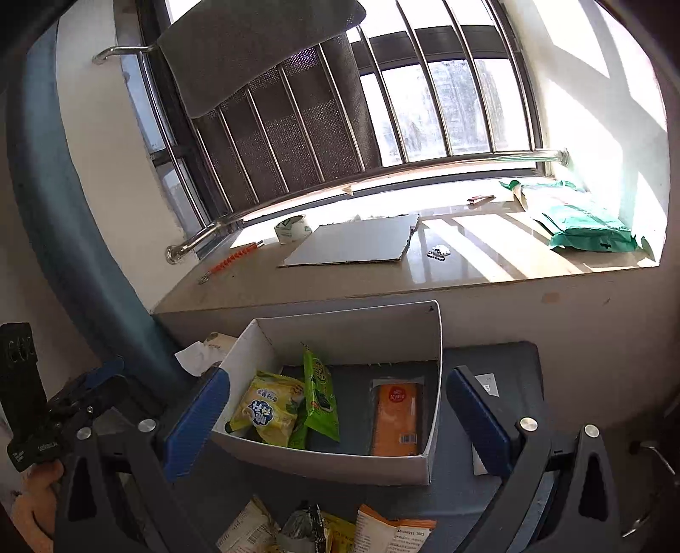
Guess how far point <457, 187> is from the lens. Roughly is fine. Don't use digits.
twenty-six inches

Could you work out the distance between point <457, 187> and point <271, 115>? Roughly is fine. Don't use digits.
twenty-three inches

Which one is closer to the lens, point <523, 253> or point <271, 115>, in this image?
point <523, 253>

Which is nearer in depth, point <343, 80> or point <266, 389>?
point <266, 389>

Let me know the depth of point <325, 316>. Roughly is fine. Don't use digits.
fifteen inches

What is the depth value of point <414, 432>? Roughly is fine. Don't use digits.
eleven inches

